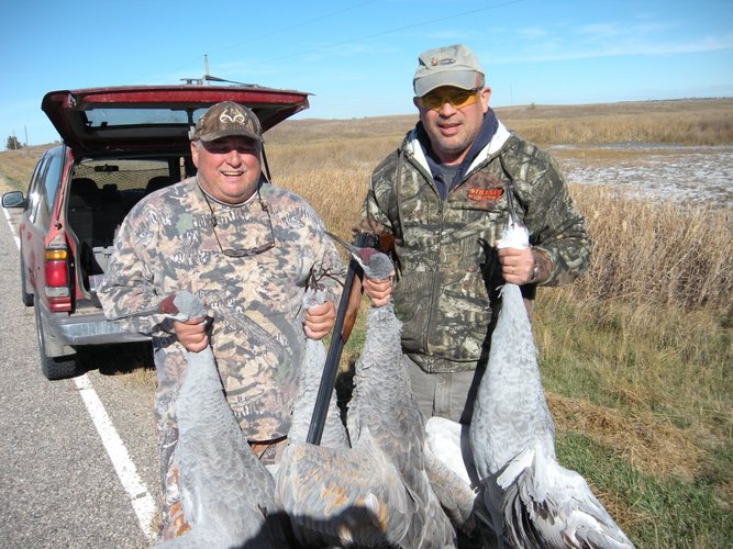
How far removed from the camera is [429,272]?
3.01 meters

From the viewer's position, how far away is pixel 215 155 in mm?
2688

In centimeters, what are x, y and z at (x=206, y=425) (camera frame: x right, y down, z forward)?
(-69, 65, 239)

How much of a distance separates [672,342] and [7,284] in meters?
11.1

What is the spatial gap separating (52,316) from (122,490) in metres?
2.19

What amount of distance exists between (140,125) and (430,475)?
449cm

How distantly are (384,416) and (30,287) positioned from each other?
7034 mm

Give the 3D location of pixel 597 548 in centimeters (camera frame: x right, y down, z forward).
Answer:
(80, 95, 193)

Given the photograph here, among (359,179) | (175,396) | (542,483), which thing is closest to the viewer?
(542,483)

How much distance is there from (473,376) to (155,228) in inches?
71.0

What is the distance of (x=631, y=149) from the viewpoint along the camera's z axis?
1379 inches

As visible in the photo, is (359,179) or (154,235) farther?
(359,179)

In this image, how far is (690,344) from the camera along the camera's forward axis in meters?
5.75

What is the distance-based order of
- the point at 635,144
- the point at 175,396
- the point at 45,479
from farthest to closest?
the point at 635,144, the point at 45,479, the point at 175,396

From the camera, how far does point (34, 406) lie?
5.66 meters

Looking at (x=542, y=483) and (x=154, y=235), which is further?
(x=154, y=235)

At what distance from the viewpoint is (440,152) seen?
2.96m

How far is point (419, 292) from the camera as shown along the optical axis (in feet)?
9.95

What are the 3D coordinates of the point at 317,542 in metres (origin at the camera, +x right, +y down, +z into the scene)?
(-0.21, 1.11, 2.31)

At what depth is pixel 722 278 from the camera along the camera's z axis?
6738mm

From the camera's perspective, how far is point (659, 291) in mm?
7086

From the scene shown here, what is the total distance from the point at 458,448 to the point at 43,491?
3259 millimetres
